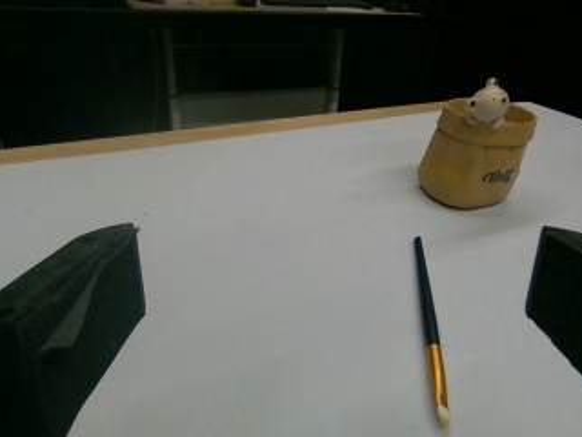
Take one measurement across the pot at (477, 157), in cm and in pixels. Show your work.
Actual size ≈ 7.8 cm
Edges: (433, 135), (519, 170)
Size in pixels = √((519 − 433)² + (170 − 135)²) = 93 px
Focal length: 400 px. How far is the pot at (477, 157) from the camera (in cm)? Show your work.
Distance = focal length × actual size / size in pixels = 400 × 7.8 / 93 = 33.5 cm
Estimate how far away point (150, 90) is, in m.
1.62
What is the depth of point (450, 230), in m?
0.32
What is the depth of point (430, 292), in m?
0.25
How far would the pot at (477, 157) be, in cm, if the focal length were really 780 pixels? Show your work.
Distance = focal length × actual size / size in pixels = 780 × 7.8 / 93 = 65.4 cm
